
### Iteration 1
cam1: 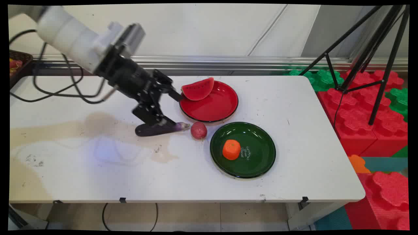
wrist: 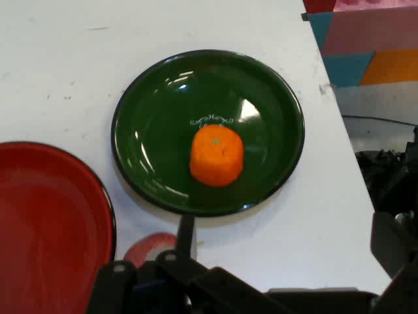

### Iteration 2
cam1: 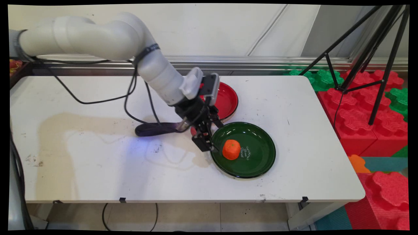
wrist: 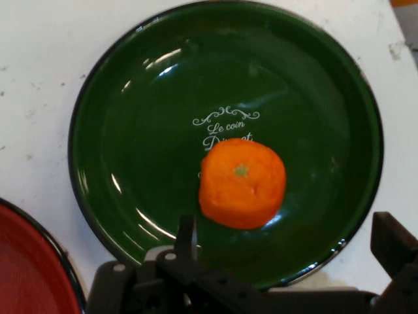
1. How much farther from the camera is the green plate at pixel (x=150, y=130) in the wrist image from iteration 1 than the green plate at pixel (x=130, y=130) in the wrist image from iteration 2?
17.3 cm
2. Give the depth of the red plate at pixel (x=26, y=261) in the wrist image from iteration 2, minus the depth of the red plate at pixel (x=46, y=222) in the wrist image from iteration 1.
-15.7 cm
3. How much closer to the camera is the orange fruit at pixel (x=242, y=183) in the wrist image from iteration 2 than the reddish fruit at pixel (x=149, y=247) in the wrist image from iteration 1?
11.9 cm
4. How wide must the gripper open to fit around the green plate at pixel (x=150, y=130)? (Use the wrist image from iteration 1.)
21.9 cm
